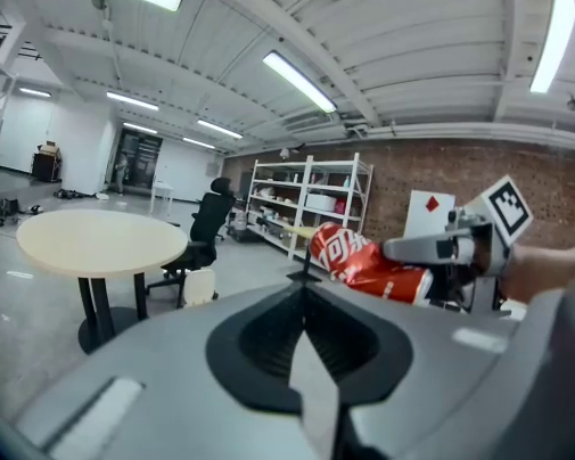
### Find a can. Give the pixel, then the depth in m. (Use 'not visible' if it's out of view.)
<370, 260>, 0.17m

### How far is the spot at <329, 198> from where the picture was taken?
Its depth is about 2.69m.

